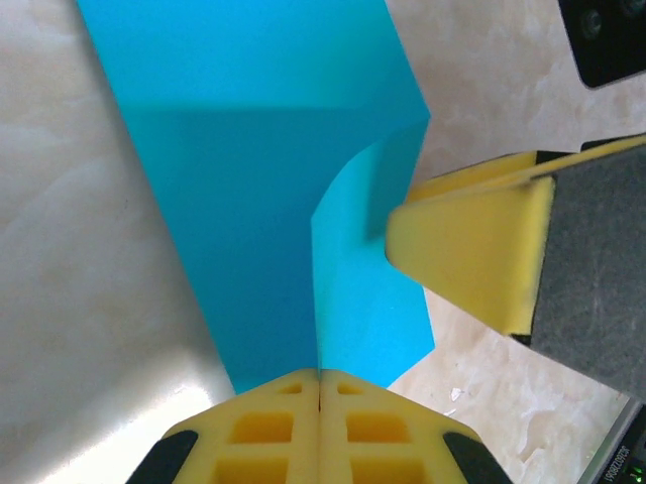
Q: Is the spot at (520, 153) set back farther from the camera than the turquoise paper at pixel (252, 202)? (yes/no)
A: yes
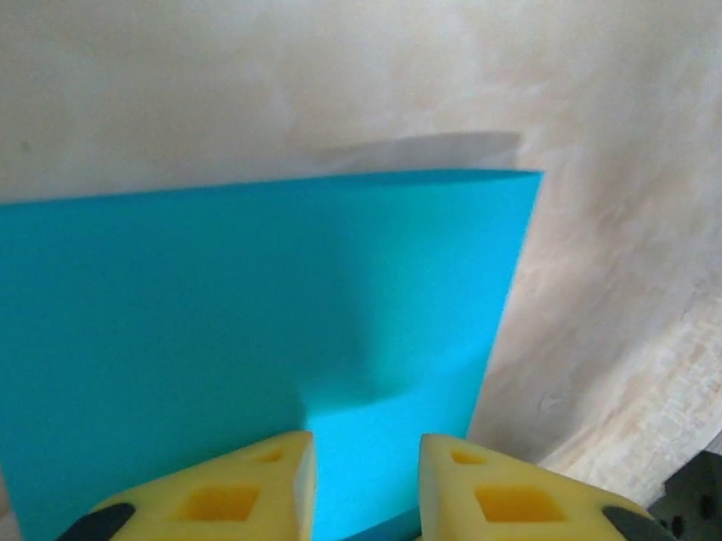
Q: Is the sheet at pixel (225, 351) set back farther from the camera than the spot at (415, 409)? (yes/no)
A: no
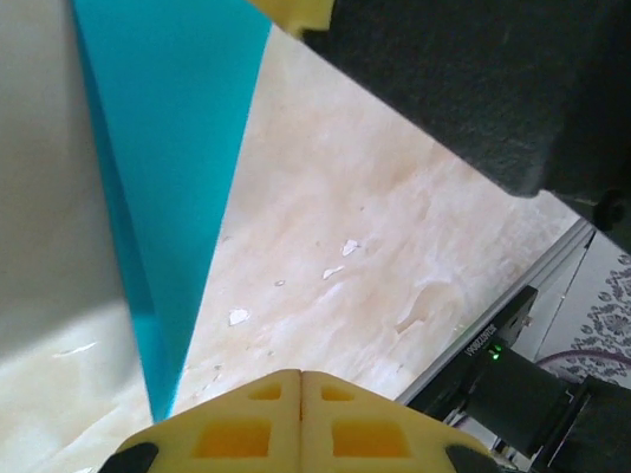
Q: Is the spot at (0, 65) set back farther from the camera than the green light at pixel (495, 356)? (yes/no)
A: no
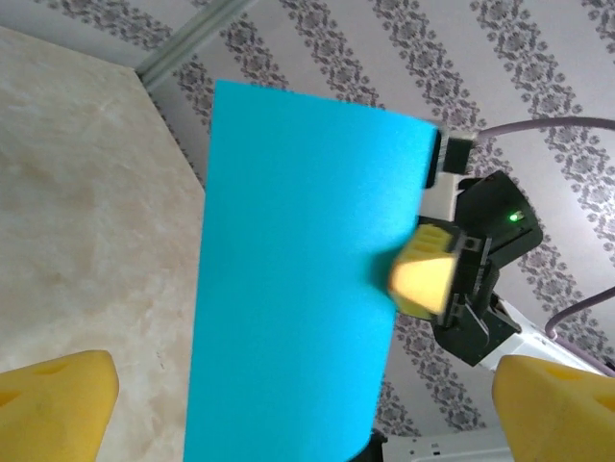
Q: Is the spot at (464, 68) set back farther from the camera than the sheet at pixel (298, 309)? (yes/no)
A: yes
